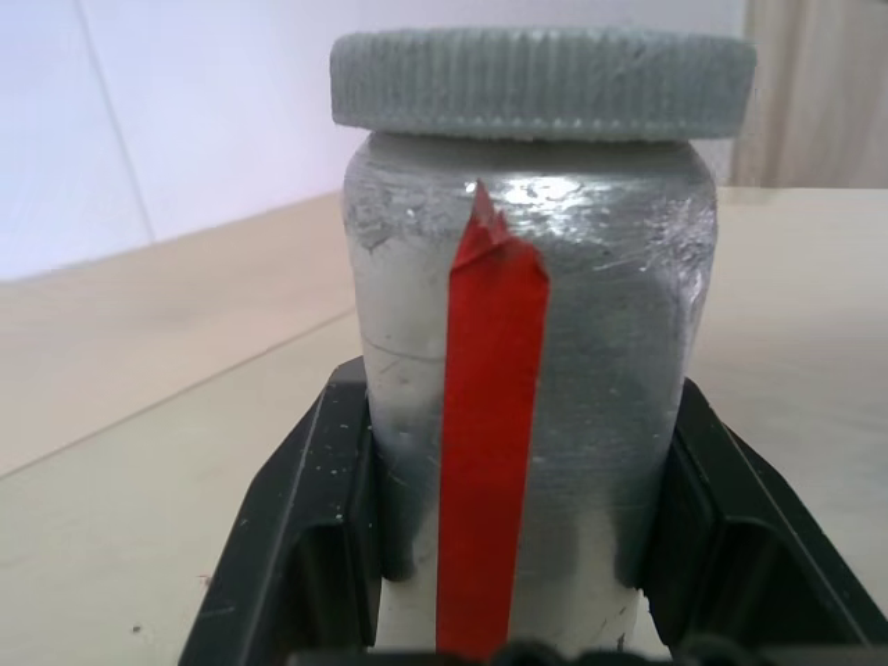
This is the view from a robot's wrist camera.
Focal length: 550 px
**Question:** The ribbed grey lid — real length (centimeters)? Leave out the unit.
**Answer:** 4.5

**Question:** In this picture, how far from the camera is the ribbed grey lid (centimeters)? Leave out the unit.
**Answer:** 5.3

